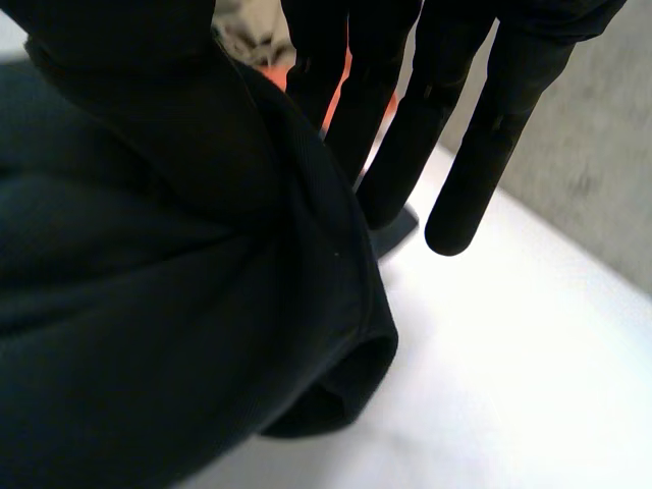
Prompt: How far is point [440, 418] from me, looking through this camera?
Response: 0.342 meters

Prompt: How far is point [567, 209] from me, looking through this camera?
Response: 0.571 meters

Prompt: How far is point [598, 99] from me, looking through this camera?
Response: 0.520 meters

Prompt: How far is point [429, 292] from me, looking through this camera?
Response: 0.429 meters

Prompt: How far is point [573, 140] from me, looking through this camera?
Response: 0.548 meters

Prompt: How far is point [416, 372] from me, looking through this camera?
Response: 0.365 meters

